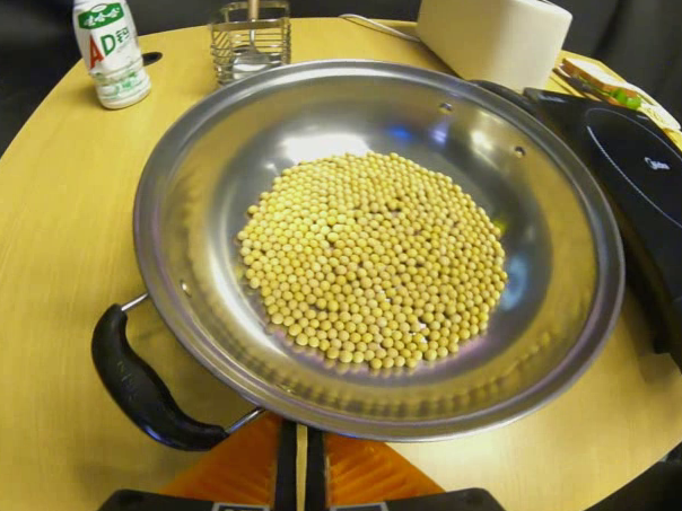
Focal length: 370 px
### Give me the range from the camera to the point at [488, 166]. Report lengths in cm. Round it.
26

### What's the distance from my viewpoint to the point at [133, 486], in cm? Round it.
14

### I need to know if the point at [484, 94] is closer than 11 cm to the camera. Return a boolean.
false

### What depth does the camera see the point at [158, 34] at, in cm? Round it.
48

### Depth to the point at [85, 479], please. Report lengths in cm. Round it.
13

### In three-dimensional space, how far apart are the point at [488, 166] and the point at [85, 479], in cm? Round it.
37

